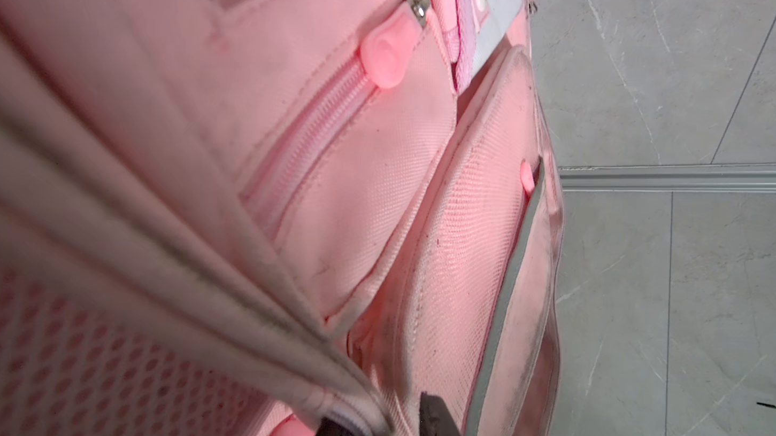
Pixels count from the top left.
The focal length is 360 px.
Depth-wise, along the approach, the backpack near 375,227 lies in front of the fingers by 31 millimetres.
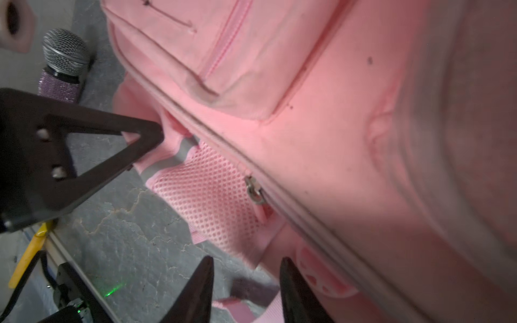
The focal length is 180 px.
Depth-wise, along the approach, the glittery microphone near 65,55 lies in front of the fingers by 219 millimetres.
